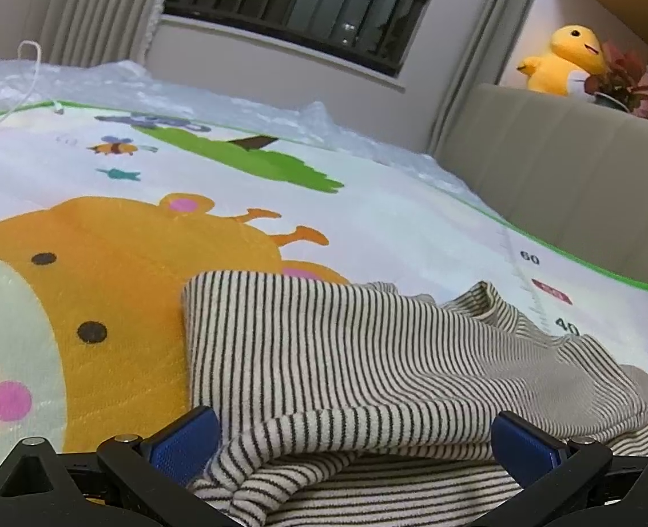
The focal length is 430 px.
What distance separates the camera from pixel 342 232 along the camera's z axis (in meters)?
0.36

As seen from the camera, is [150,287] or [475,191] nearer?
[150,287]

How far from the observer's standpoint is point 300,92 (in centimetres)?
200.0

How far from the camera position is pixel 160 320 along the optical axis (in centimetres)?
18.7

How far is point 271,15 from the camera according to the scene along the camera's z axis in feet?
6.26

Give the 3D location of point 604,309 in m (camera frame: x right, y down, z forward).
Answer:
(0.356, 0.050, 0.456)

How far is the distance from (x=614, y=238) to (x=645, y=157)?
15.8cm

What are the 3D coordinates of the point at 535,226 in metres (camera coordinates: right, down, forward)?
(0.426, -0.084, 0.789)

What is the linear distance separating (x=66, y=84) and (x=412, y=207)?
0.76 m

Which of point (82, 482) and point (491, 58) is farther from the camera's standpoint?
point (491, 58)

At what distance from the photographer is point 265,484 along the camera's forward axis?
0.373ft

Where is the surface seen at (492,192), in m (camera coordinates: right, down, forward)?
(0.408, -0.181, 0.983)

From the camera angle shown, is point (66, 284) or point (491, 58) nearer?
point (66, 284)

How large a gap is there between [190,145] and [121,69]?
76.6cm

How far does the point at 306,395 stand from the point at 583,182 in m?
0.75

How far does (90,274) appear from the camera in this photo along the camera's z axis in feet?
0.64

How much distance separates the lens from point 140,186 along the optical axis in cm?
32.6

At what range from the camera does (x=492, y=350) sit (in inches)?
8.81

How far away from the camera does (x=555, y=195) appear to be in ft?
2.49

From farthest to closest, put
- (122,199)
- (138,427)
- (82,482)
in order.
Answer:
(122,199)
(138,427)
(82,482)

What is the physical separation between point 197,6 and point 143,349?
2.23 meters

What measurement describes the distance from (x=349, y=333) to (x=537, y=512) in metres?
0.13

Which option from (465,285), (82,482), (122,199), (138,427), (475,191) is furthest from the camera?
(475,191)
